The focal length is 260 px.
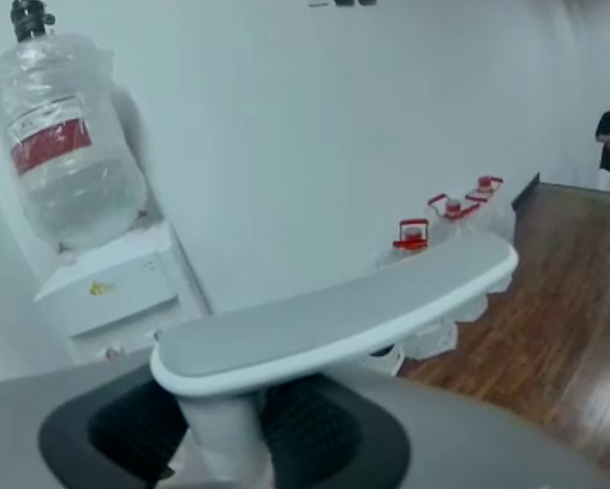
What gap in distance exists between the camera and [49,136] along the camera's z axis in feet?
0.926

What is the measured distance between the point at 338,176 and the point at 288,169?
0.631ft

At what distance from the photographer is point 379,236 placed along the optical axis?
1066 millimetres

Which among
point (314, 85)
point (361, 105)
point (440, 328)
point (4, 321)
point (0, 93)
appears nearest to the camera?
point (0, 93)

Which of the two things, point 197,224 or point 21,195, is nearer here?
point 21,195

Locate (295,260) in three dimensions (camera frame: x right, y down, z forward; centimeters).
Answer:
(-3.1, 5.7, 90.9)

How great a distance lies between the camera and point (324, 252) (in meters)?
0.958

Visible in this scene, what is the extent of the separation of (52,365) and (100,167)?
583mm

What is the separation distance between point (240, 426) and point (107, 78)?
2.004 feet

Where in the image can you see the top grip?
(343,310)

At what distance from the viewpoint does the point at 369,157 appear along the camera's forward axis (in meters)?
0.939

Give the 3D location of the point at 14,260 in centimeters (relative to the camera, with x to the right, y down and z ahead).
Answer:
(-77.6, 8.2, 43.5)

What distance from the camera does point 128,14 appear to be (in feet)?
1.416

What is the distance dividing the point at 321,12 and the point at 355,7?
0.171m

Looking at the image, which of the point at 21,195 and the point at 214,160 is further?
the point at 214,160

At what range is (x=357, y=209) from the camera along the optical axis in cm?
97.3

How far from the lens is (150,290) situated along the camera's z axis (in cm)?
42.7

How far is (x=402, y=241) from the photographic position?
90.2 centimetres
